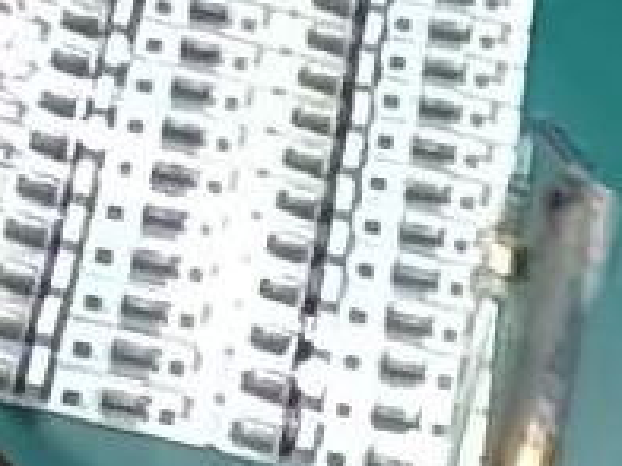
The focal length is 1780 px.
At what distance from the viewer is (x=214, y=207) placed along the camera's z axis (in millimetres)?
528

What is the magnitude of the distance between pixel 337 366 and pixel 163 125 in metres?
0.091

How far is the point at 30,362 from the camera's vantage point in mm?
493

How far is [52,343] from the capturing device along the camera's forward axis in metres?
0.496

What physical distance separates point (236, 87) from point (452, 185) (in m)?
0.072

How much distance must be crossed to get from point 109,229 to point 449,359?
0.105 m

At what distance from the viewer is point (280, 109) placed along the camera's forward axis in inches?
21.66

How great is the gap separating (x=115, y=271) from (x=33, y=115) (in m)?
0.057

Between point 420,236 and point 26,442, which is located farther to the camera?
point 420,236

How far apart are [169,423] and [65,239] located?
6.3cm

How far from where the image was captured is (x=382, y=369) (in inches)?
20.32

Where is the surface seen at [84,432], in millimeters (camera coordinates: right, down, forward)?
(-63, 55, 489)

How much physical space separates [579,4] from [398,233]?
0.367 feet

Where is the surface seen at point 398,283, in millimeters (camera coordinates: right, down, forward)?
(25, 15, 530)

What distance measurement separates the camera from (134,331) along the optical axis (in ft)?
1.656

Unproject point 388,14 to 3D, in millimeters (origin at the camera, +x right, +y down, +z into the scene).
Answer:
(24, -69, 568)

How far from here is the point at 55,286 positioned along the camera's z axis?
19.86 inches

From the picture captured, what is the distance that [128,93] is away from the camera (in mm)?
540

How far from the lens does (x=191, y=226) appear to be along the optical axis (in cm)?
52.4
